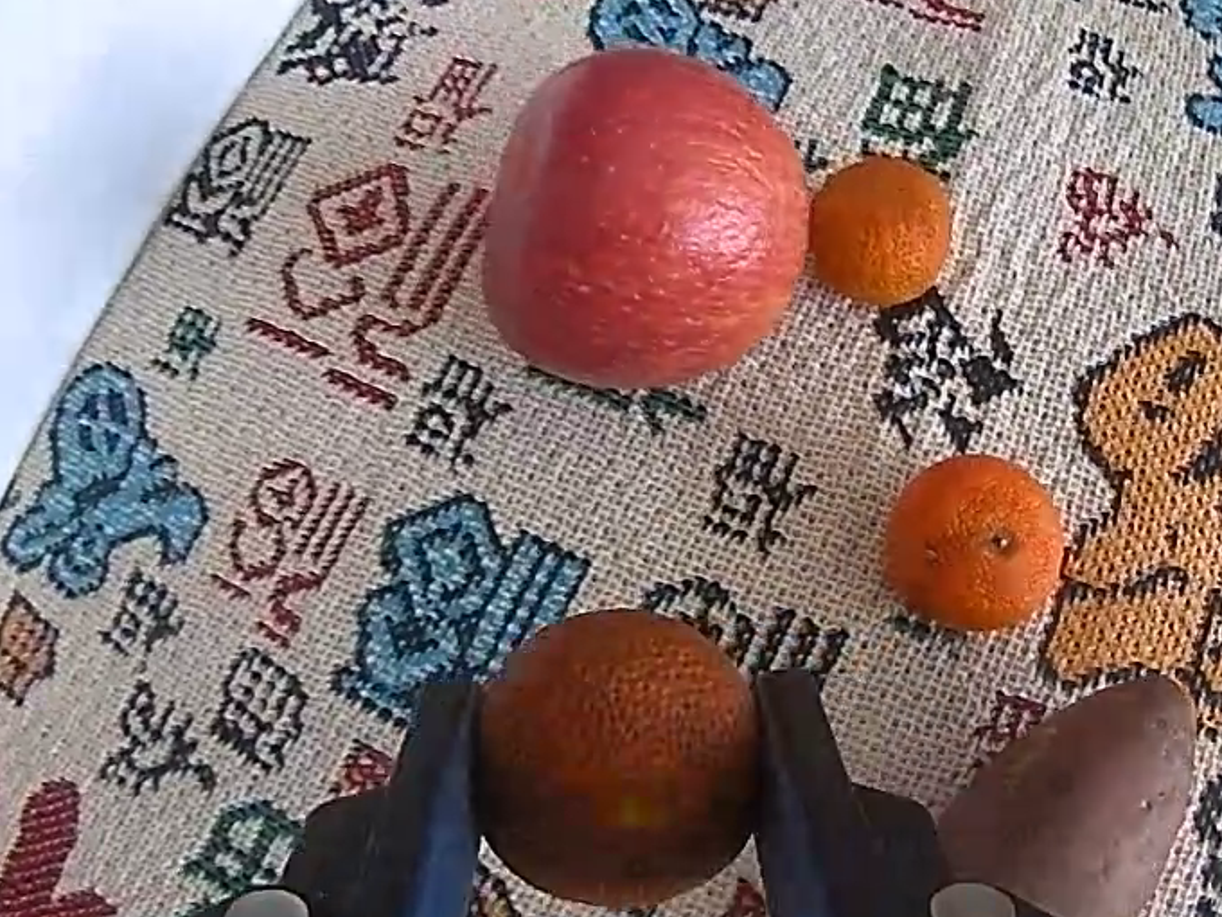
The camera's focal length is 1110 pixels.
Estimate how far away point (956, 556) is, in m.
0.186
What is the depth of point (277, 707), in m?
0.221
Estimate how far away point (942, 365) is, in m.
0.226
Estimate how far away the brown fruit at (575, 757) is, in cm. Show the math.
Physical size: about 2.8 cm
Opposite edges: (477, 757), (757, 757)
Size in pixels = 757 - 477 = 280 px
Distance = focal length * physical size / size in pixels = 1110 * 2.8 / 280 = 11.1 cm
